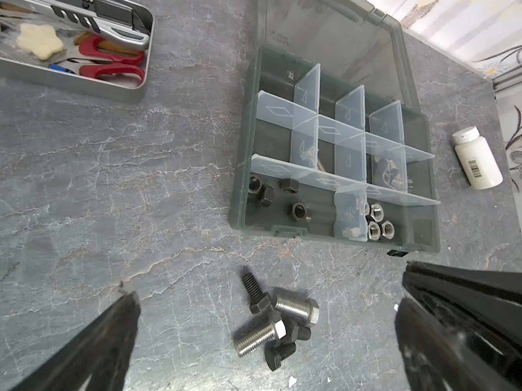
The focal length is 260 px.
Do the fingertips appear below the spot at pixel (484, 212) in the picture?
Yes
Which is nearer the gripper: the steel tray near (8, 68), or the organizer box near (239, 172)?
The organizer box
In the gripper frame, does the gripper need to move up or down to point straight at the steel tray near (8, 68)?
Up
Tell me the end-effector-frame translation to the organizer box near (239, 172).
2.5 cm to the left, 4.1 cm down, 16.9 cm forward
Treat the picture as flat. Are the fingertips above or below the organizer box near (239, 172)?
Below
